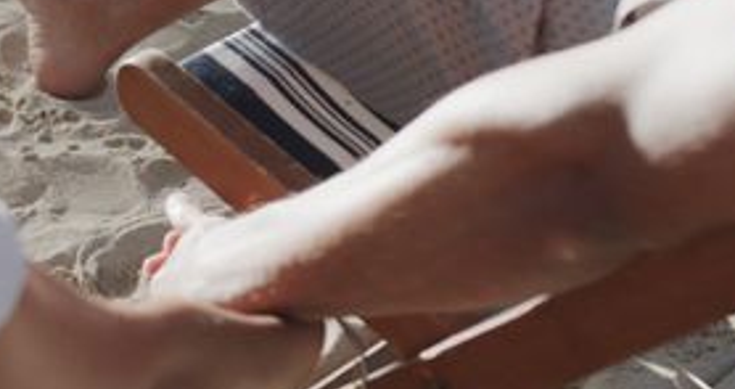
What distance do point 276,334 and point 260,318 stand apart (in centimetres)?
2

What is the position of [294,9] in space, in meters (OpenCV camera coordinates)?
(-0.07, -0.17, 1.88)

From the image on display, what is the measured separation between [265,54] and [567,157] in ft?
2.20

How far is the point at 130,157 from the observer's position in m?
2.59

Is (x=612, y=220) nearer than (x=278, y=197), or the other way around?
(x=612, y=220)

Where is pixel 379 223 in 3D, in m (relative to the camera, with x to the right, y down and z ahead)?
(0.01, 0.02, 1.47)

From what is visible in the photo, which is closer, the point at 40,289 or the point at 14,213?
the point at 40,289

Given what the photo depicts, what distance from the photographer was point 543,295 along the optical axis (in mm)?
1547

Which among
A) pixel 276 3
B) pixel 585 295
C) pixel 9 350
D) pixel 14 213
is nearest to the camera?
pixel 9 350

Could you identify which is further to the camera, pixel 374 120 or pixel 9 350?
pixel 374 120

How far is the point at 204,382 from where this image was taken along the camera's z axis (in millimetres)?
1472

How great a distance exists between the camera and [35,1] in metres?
2.59

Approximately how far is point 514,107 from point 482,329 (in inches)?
10.9

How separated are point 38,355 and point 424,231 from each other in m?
0.31

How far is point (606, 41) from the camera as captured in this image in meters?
1.39

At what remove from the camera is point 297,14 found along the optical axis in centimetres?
189

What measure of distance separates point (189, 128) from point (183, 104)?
0.9 inches

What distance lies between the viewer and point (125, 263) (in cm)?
236

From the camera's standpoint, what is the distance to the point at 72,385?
4.40 feet

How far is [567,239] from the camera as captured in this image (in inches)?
56.4

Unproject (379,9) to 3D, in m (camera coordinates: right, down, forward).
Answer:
(0.01, -0.16, 1.82)

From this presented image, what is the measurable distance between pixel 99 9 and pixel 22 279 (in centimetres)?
138

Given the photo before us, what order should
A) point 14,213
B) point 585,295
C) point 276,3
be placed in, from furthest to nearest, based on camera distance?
1. point 14,213
2. point 276,3
3. point 585,295
